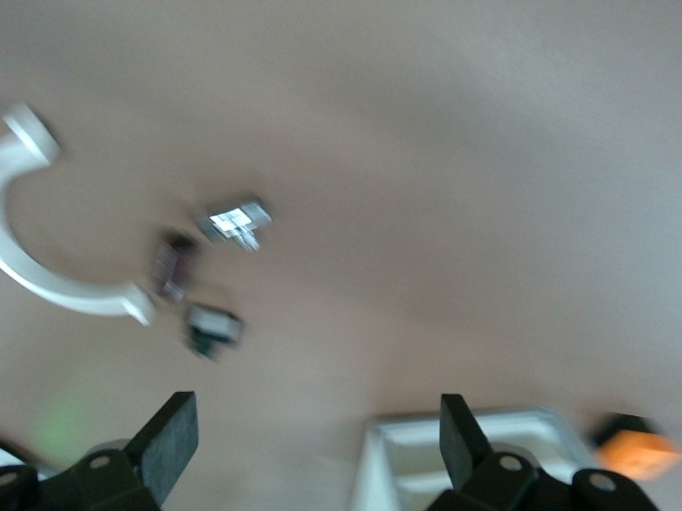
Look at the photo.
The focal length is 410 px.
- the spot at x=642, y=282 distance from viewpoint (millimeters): 509
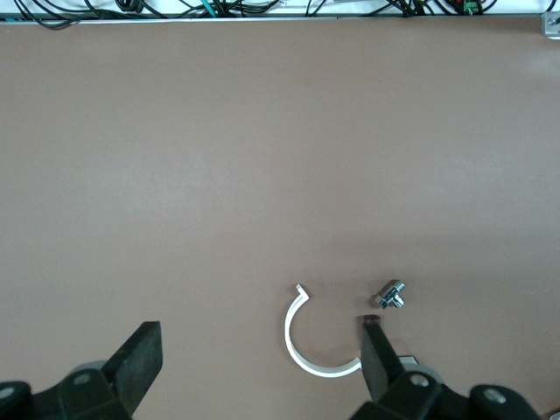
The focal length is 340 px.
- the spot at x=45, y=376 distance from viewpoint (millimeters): 629
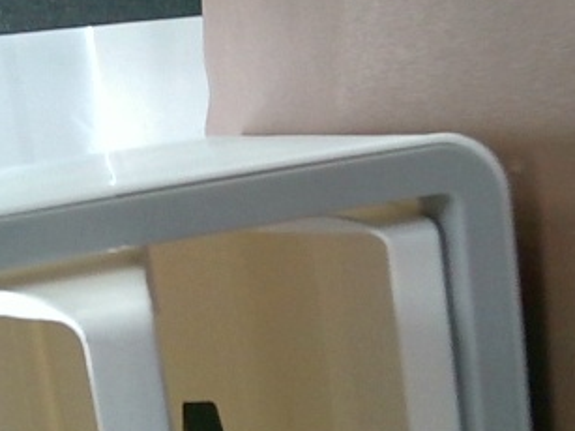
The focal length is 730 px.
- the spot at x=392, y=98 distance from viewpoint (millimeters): 237
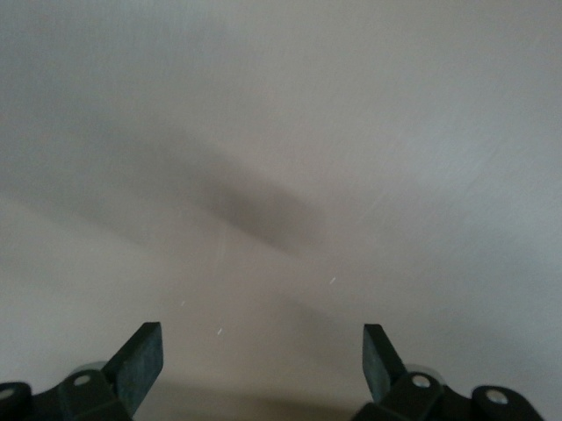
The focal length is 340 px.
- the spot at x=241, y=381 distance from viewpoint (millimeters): 274
